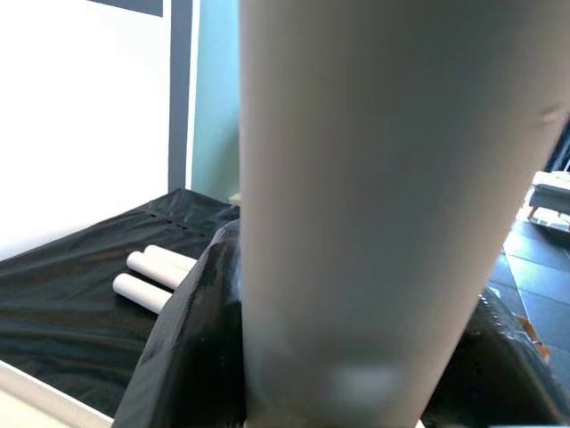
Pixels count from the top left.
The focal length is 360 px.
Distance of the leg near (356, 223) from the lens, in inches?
2
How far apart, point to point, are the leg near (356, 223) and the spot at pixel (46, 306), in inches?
20
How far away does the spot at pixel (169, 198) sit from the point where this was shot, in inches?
33
